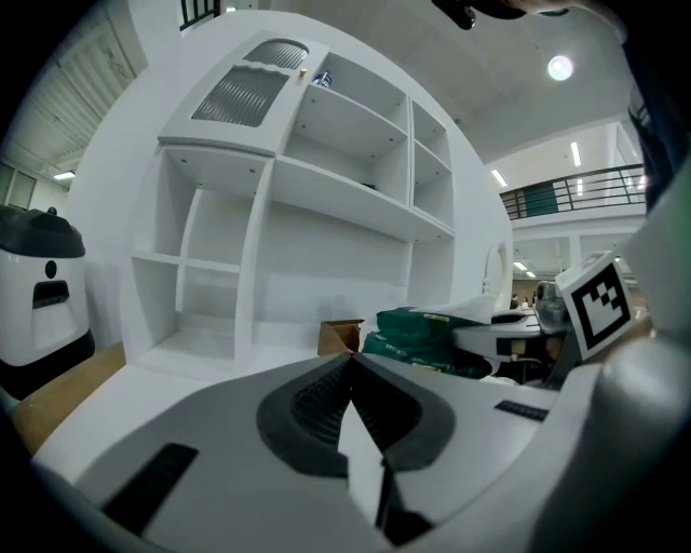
### Estimate how far from the lens pixel (342, 283) is.
68.7 cm

### Depth estimate for pixel (201, 248), please.
45.3 cm

### What's the distance to pixel (443, 338) from the camera position?
17.8 cm

### What is the distance between the camera and pixel (305, 252)?
61.9 cm

### Tell me: pixel (469, 273) or pixel (441, 324), which is nearer the camera?
pixel (441, 324)

### Looking at this photo, what's the depth of pixel (355, 163)?
64.7 cm

